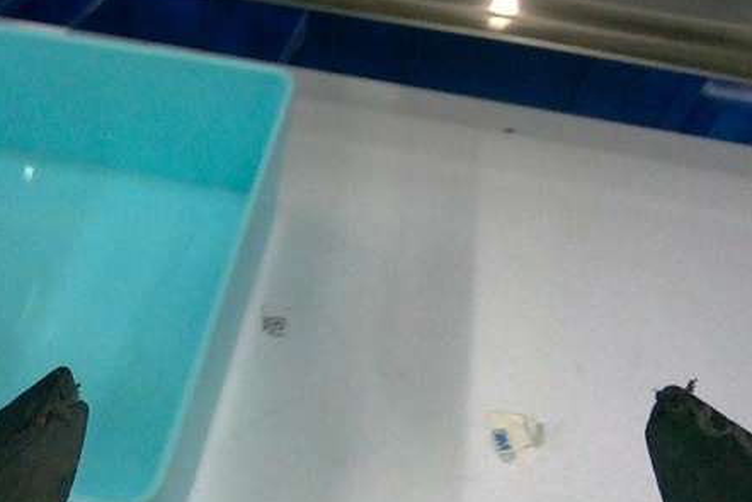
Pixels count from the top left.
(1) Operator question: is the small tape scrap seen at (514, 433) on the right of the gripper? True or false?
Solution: true
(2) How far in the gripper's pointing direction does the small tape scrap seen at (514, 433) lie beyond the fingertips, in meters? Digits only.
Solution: 0.178
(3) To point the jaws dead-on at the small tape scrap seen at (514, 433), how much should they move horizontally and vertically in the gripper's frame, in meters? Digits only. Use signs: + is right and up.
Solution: 0.097, -0.193
